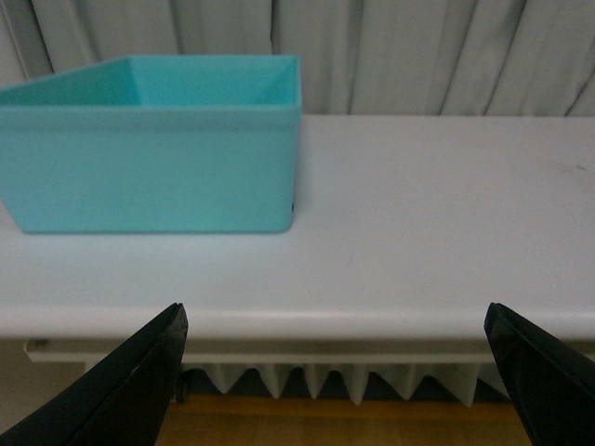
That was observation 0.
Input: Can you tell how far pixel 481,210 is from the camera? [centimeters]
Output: 39.7 centimetres
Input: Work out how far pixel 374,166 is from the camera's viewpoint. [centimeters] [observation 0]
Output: 48.0 centimetres
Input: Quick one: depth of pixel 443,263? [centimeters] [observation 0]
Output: 31.2 centimetres
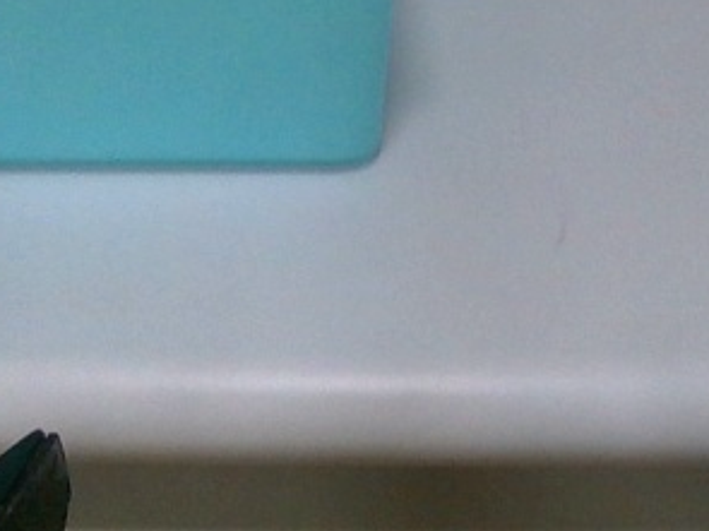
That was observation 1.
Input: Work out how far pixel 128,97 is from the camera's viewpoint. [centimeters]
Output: 29.8 centimetres
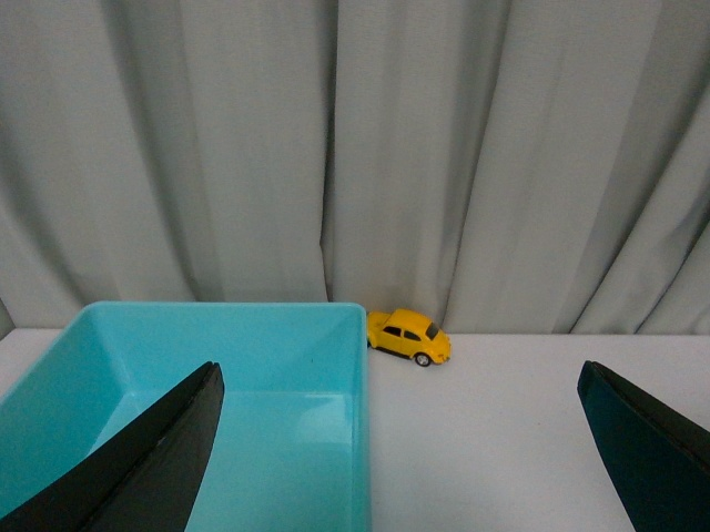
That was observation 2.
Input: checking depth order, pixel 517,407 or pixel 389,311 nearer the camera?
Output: Pixel 517,407
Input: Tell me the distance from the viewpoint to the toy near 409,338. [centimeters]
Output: 45.6 centimetres
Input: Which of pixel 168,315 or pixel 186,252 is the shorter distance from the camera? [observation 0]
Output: Pixel 168,315
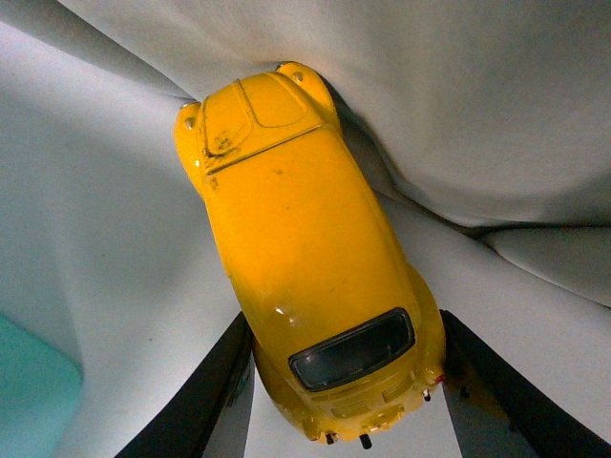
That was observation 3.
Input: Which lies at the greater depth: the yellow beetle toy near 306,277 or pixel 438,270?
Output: Pixel 438,270
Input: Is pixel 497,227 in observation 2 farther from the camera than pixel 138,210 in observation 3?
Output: Yep
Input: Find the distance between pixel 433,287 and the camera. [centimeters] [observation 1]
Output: 26.6 centimetres
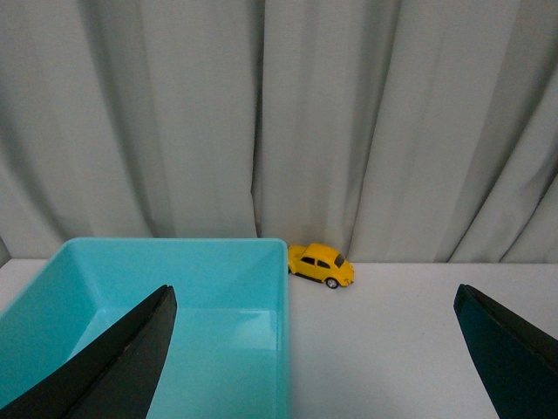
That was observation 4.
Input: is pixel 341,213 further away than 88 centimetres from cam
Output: Nope
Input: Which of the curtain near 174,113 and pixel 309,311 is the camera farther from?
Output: Pixel 309,311
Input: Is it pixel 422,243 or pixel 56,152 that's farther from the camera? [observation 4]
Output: Pixel 422,243
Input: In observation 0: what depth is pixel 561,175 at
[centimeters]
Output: 46.5 centimetres
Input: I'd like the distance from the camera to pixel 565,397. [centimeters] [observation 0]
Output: 7.3 centimetres
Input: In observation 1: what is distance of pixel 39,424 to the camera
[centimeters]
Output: 23.4 centimetres
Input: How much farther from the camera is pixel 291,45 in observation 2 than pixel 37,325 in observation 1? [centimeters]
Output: 8.5 centimetres
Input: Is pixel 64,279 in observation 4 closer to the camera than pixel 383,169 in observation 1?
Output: Nope
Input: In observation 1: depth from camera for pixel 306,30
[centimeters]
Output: 28.2 centimetres
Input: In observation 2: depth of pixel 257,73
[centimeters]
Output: 34.5 centimetres
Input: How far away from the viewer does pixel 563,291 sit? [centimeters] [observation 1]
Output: 26.6 centimetres
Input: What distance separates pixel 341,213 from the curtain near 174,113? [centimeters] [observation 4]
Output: 23.9 centimetres
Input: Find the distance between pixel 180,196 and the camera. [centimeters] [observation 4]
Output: 44.1 centimetres
